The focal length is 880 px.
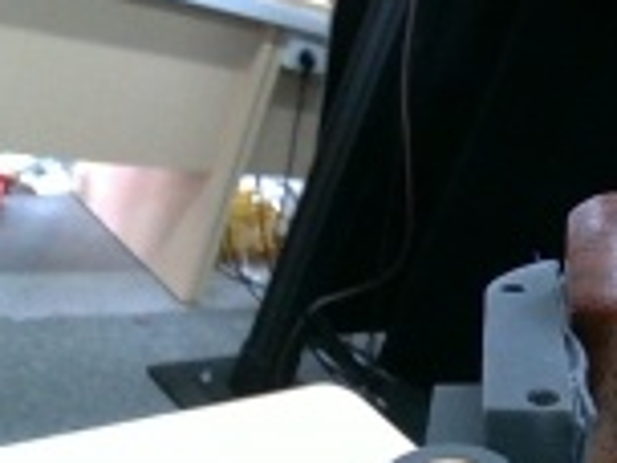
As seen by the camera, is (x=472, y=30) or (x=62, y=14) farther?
(x=62, y=14)

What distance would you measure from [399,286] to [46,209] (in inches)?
44.99

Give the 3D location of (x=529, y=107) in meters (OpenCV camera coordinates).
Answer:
(0.363, -0.206, 1.431)

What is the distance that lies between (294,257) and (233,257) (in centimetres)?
74.8

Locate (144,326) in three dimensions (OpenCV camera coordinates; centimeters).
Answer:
(-34.2, 21.2, 205.4)

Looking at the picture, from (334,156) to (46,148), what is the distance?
570 millimetres

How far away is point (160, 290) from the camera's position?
221.5 cm

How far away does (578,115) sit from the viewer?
1.373m

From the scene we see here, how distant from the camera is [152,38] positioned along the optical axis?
1.808 meters

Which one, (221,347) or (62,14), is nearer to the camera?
(62,14)

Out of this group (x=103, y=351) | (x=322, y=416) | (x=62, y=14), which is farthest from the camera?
(x=103, y=351)

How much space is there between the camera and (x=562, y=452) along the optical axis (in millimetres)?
75

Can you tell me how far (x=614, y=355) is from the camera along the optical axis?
3.52 inches

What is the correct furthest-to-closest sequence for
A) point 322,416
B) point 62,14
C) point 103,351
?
1. point 103,351
2. point 62,14
3. point 322,416

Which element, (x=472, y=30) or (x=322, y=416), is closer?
(x=322, y=416)

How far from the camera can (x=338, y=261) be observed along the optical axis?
169.1 centimetres

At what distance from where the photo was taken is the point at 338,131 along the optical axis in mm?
1589

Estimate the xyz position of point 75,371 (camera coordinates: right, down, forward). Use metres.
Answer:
(-0.428, 0.272, 1.822)

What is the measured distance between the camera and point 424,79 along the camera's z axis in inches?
59.44

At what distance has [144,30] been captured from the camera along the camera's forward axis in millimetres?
1792

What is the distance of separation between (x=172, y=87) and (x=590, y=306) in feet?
6.069

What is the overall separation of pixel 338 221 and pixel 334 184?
0.235 ft

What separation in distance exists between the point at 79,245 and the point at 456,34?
119.3 cm
